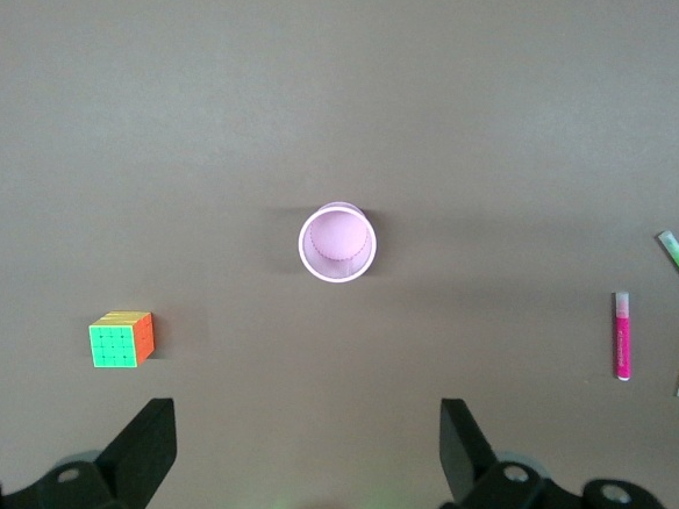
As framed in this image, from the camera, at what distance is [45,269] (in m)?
0.63

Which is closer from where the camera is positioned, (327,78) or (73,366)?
(327,78)

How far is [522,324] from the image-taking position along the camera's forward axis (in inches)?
25.27

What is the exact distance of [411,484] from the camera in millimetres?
695

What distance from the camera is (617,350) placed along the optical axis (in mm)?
645

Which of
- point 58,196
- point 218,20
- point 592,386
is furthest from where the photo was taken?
point 592,386

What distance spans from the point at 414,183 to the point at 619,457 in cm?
52.5

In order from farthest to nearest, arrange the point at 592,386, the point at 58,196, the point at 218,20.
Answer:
the point at 592,386, the point at 58,196, the point at 218,20

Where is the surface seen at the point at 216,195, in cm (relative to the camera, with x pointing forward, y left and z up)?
(61.1, 16.7, 8.0)

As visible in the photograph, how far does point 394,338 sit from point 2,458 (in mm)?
643

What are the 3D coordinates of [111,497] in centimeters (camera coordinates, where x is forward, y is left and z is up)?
(9.1, 4.7, -5.0)

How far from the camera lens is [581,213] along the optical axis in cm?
61.0

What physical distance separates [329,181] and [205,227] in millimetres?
182

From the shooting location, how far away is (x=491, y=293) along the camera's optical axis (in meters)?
0.63

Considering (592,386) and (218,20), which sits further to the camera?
(592,386)

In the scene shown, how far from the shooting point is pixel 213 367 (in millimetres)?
662

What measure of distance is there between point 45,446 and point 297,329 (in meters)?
0.45

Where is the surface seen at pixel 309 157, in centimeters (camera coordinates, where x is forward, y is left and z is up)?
(59.9, 3.9, 12.9)

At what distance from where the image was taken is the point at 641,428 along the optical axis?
0.67 m

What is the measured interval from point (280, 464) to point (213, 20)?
0.64m

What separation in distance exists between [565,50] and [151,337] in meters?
0.68

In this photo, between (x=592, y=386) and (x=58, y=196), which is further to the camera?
(x=592, y=386)

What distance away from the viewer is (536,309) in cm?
63.7
